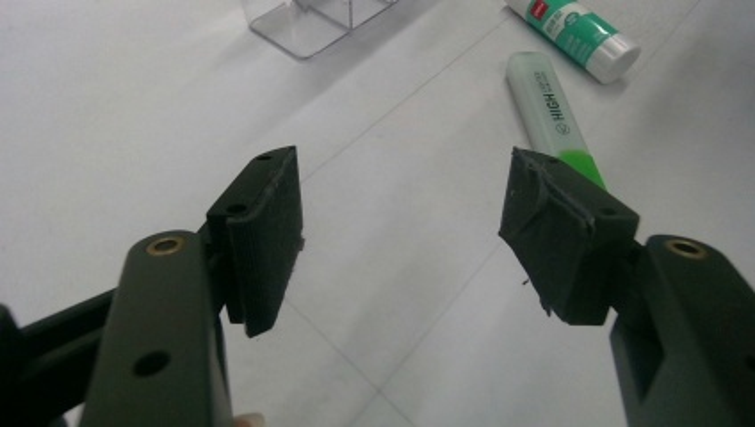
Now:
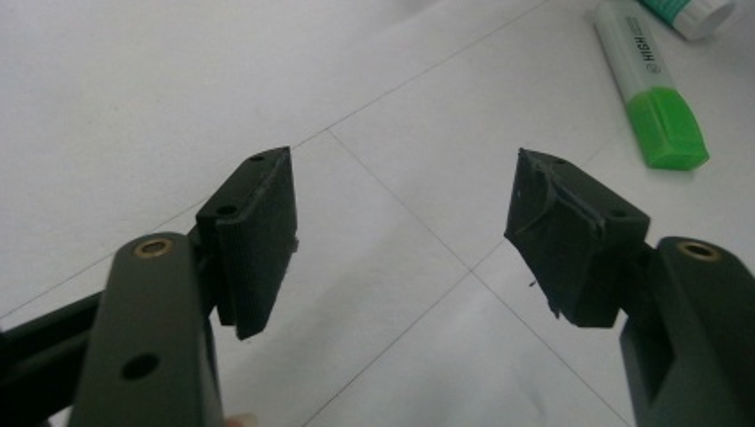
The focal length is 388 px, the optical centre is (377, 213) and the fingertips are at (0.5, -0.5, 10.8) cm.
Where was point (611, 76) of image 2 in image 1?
[526, 134]
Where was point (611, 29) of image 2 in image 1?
[522, 85]
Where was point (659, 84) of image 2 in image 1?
[570, 146]
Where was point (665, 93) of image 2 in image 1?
[576, 156]
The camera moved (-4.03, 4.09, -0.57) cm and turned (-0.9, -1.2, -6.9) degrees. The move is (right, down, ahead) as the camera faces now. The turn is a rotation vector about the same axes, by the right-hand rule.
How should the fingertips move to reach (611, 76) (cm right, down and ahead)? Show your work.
Same point in image 1: (526, 134)
Lens distortion: small
Without the rotation = (526, 134) rotated by (0.9, 1.2, 6.9) degrees = (545, 146)
Parallax in y = 146 - 76 = 70 px
Pixels from centre = 146 - 213 = -67 px
Depth = (focal length * move down - pixels from centre * move ahead) / parallax = (388 * 4.09 - (-67) * (-0.57)) / 70 = (1586.92 - 38.19) / 70 = 1548.73 / 70 = 22.1 cm
Right of the camera ~ 13.5 cm
Down from the camera ~ -7.9 cm
From the fingertips = (right, down, depth) - fingertips = (13.5, -7.9, 22.1) - (0.5, -0.5, 10.8) = (13.0, -7.4, 11.3) cm
Between the fingers? no
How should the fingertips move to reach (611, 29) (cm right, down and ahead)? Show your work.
Same point in image 1: (522, 85)
Lens distortion: small
Without the rotation = (522, 85) rotated by (0.9, 1.2, 6.9) degrees = (547, 96)
Parallax in y = 96 - 29 = 67 px
Pixels from centre = 96 - 213 = -117 px
Depth = (focal length * move down - pixels from centre * move ahead) / parallax = (388 * 4.09 - (-117) * (-0.57)) / 67 = (1586.92 - 66.69) / 67 = 1520.23 / 67 = 22.7 cm
Right of the camera ~ 13.9 cm
Down from the camera ~ -10.9 cm
From the fingertips = (right, down, depth) - fingertips = (13.9, -10.9, 22.7) - (0.5, -0.5, 10.8) = (13.4, -10.4, 11.9) cm
Between the fingers? no
